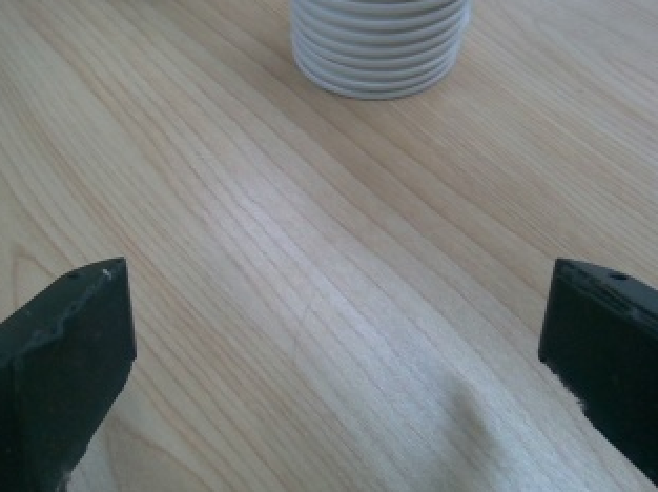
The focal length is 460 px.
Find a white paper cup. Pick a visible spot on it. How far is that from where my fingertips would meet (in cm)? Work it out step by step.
Where the fingertips would meet: pixel (331, 276), depth ≈ 11.2 cm
White paper cup: pixel (375, 45), depth ≈ 16.5 cm
Forward = object depth − fingertip depth = 16.5 − 11.2 = 5.3 cm
Right of the fingertips ≈ 2.0 cm
Down from the fingertips ≈ -8.0 cm
Total distance = √(forward² + right² + down²) = √(5.3² + 2.0² + (-8.0)²) = 9.8 cm
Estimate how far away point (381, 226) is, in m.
0.155
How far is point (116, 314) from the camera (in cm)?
8.4
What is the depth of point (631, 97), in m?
0.179
